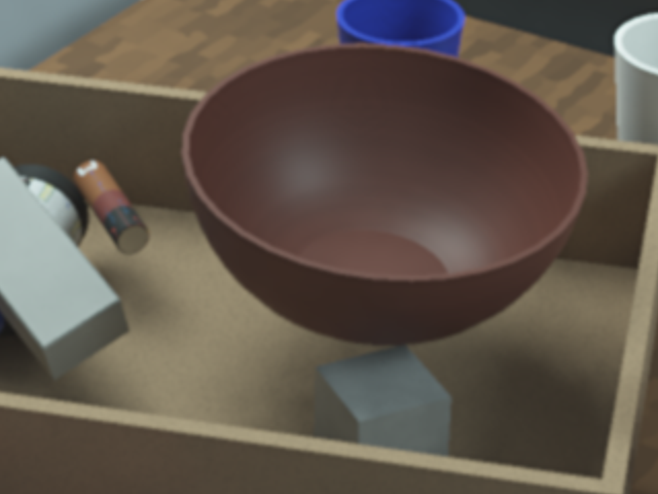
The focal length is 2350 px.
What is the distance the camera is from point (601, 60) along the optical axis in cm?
147.8

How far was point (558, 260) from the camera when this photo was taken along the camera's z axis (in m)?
1.273

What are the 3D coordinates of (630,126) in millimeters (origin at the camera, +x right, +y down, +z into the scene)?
(161, -64, 1256)

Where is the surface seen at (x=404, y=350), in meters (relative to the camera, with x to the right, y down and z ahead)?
(0.035, 0.049, 1.114)

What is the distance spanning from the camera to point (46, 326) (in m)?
1.104

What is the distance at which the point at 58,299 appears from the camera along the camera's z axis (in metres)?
1.112

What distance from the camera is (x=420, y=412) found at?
1.080m

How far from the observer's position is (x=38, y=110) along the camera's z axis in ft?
4.241

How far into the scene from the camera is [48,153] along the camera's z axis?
1.306m

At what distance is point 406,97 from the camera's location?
1.202 metres

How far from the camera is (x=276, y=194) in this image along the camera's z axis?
1187 mm
